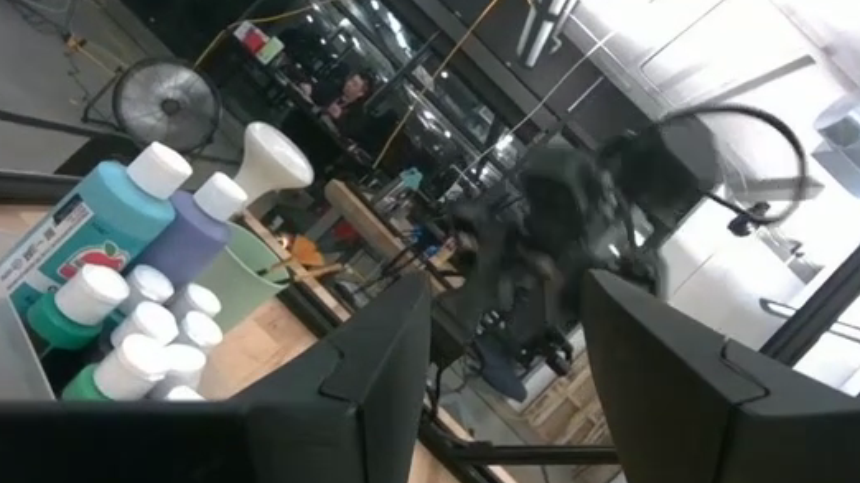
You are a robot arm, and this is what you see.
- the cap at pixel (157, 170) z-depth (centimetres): 30
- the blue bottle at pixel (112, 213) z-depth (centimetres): 29
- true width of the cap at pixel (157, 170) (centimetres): 3
